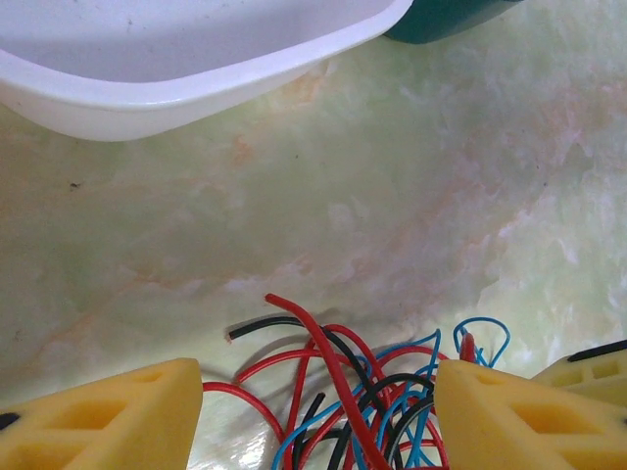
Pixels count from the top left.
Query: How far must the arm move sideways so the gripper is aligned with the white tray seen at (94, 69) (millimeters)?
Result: 83mm to the left to line up with the white tray seen at (94, 69).
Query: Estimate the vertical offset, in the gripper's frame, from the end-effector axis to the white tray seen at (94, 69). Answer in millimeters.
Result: The up/down move of the end effector in its own frame that lines it up with the white tray seen at (94, 69) is 57mm up.
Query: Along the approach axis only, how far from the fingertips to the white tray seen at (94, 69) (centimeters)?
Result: Roughly 8.2cm.
